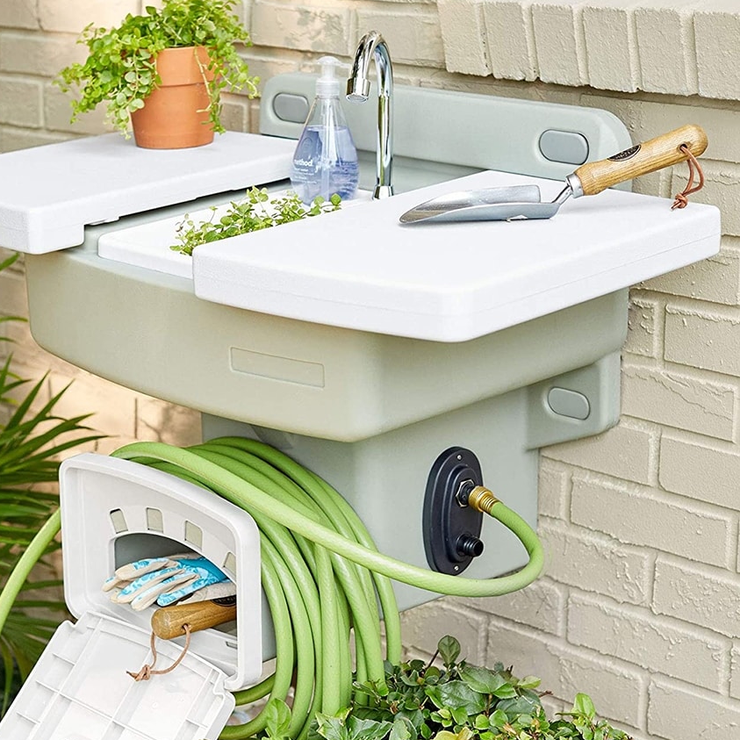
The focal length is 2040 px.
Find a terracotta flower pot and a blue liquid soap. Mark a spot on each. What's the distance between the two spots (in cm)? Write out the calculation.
Terracotta flower pot: pixel (176, 103), depth: about 246.9 cm
Blue liquid soap: pixel (326, 145), depth: about 234.4 cm
Offset in the image plane: about 19.2 cm
Depth offset = 246.9 - 234.4 = 12.5 cm
Straight-line distance = sqrt(offset in the image plane^2 + depth offset^2) = sqrt(19.2^2 + 12.5^2) = 22.9 cm
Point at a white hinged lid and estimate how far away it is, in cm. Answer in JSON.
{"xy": [83, 184], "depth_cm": 230.6}
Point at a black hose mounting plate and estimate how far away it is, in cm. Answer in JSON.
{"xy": [450, 512], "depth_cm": 227.0}
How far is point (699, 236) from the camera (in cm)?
212.5
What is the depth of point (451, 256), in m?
1.98
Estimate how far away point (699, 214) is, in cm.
212.4
